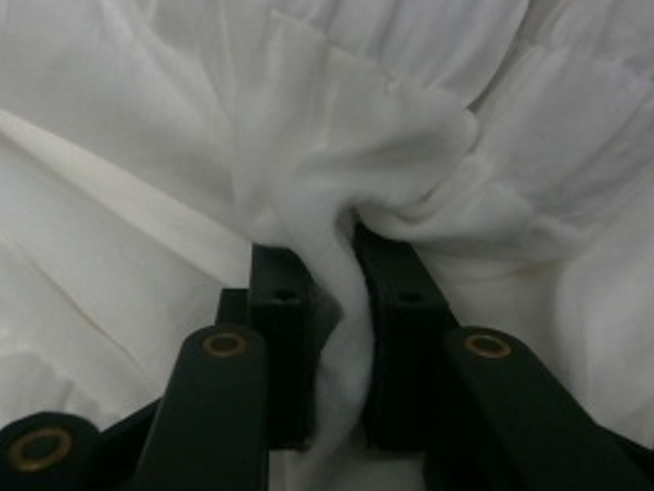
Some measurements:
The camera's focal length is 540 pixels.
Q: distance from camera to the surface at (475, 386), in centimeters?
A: 6.4 centimeters
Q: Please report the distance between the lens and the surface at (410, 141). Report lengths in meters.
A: 0.091 meters
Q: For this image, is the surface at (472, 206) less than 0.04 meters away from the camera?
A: nope
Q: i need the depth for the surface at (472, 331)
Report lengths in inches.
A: 3.0 inches
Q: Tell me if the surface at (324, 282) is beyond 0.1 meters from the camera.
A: nope
